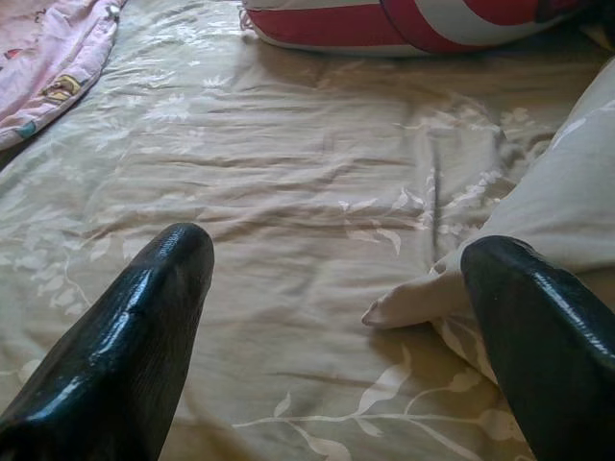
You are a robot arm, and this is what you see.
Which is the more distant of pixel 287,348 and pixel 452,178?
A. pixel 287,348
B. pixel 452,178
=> B
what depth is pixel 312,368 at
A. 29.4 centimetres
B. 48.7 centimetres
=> A
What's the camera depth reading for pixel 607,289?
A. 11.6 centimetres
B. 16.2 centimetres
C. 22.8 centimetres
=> C
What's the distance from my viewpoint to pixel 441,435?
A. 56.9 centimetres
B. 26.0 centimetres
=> B
